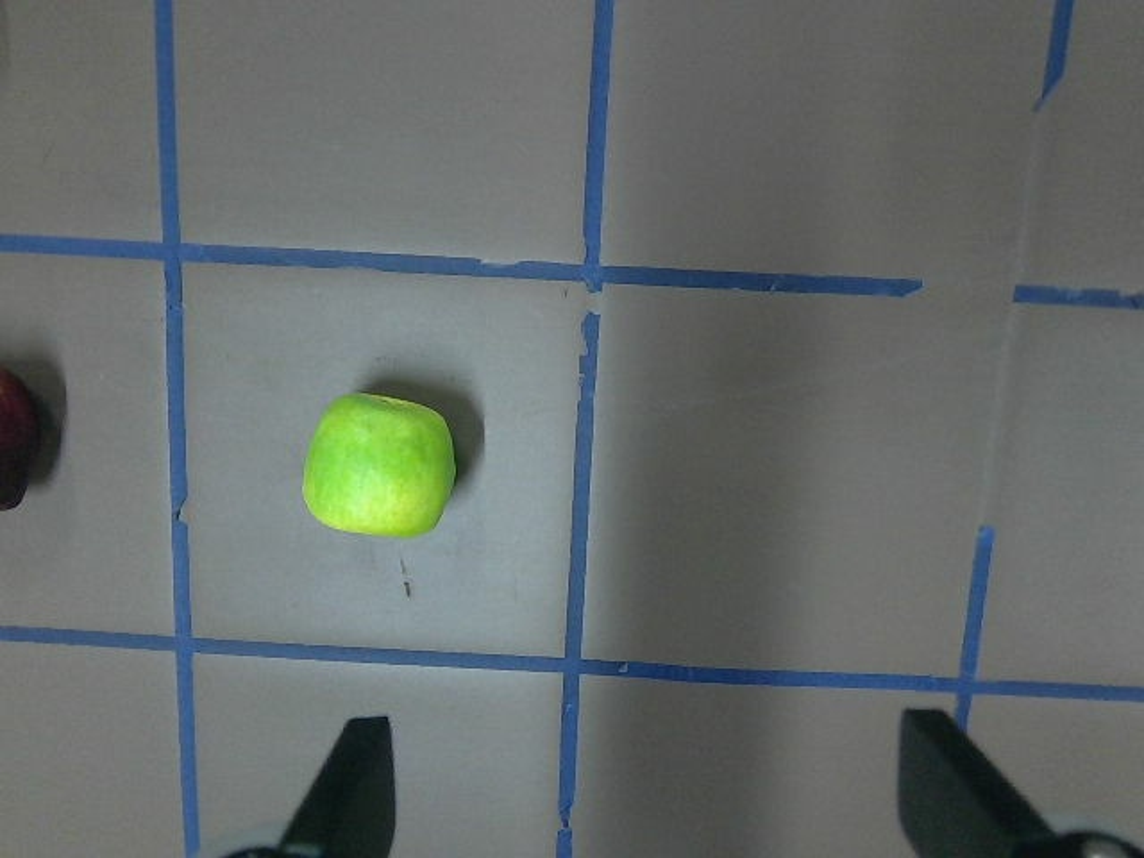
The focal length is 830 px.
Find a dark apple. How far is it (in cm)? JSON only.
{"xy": [18, 410], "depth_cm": 46.3}
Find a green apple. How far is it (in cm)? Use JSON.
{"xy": [379, 474], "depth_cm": 42.0}
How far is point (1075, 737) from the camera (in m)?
0.513
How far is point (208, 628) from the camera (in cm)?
51.5
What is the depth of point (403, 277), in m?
0.473
